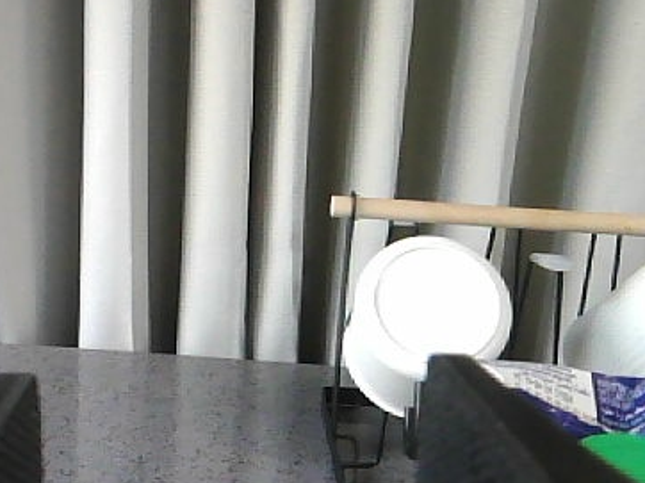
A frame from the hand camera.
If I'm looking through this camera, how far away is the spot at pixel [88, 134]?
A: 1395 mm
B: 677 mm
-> B
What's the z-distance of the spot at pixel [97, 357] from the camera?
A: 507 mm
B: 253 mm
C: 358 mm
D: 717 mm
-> D
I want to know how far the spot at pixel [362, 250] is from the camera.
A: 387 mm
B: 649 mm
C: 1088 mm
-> B
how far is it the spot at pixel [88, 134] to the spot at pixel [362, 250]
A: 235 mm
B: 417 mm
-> A
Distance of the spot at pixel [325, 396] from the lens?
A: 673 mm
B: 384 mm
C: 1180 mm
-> A
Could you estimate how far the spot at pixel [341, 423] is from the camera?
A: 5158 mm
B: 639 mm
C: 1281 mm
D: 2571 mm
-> B
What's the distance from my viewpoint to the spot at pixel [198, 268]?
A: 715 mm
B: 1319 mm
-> A
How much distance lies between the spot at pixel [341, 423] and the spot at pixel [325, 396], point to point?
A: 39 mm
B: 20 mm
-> A
